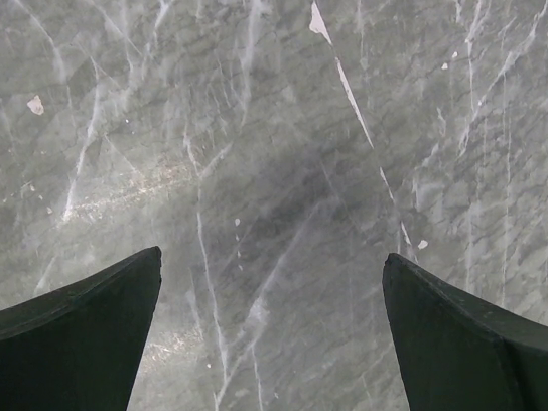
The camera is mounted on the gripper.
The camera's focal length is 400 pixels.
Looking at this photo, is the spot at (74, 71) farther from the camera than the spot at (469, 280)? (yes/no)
no
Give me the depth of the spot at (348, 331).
about 26.6 cm
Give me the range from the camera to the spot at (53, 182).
about 23.7 cm
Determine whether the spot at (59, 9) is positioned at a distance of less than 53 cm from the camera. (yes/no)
yes
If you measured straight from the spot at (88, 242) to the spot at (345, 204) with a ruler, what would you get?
about 16.2 cm
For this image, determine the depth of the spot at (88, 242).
about 24.2 cm
